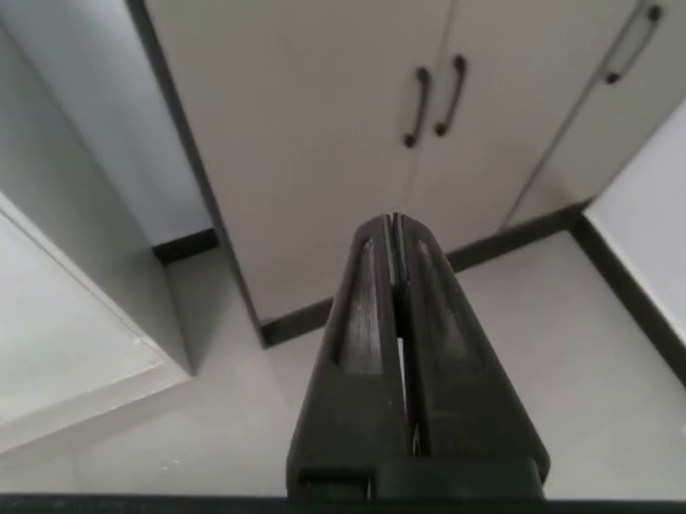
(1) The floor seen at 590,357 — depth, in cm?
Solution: 110.1
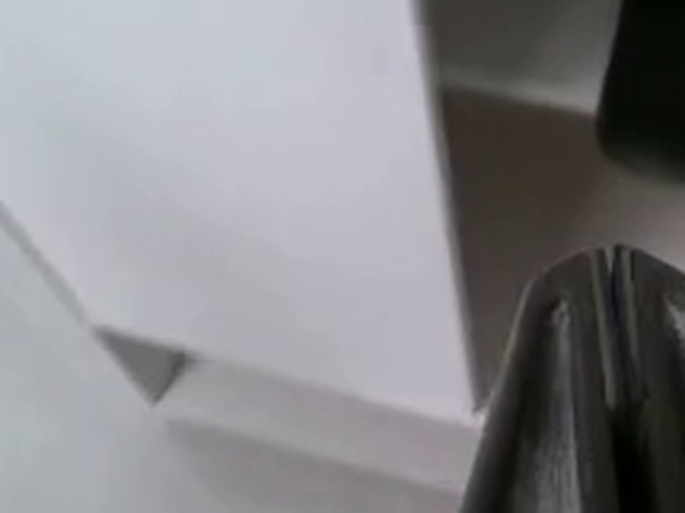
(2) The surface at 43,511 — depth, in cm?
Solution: 96.1
